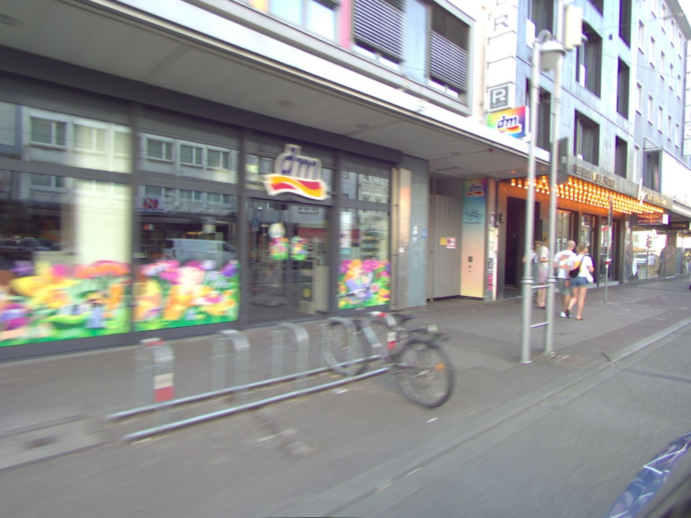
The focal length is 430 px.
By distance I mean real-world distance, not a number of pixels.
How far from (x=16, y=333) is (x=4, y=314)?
251 mm

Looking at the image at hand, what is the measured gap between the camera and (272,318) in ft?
25.7

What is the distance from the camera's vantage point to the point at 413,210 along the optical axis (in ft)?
32.6

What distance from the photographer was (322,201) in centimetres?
803

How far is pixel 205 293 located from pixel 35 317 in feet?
7.19

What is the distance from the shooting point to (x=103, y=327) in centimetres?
538

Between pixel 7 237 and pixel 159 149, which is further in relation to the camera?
pixel 7 237

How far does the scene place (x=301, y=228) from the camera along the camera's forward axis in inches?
472

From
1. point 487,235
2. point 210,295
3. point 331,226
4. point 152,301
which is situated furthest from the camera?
point 487,235

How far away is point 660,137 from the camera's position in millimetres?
25918

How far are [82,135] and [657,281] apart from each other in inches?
1024

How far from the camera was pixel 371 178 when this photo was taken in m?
9.96

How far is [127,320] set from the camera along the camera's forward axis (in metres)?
5.60

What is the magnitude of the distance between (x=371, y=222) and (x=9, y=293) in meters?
6.99

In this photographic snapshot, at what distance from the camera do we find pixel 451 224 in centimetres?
1252

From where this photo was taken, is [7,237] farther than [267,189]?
Yes

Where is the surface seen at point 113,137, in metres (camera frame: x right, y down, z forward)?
(-3.08, -1.56, 5.47)

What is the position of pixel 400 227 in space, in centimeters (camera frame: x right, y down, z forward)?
(119, -65, 939)

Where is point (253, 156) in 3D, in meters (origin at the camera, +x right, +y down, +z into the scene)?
(-1.71, -1.83, 7.84)

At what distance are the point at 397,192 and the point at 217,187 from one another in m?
4.34

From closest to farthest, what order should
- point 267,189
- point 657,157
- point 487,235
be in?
point 267,189, point 487,235, point 657,157

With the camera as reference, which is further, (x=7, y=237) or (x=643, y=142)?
(x=643, y=142)

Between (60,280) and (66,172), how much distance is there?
4.20ft
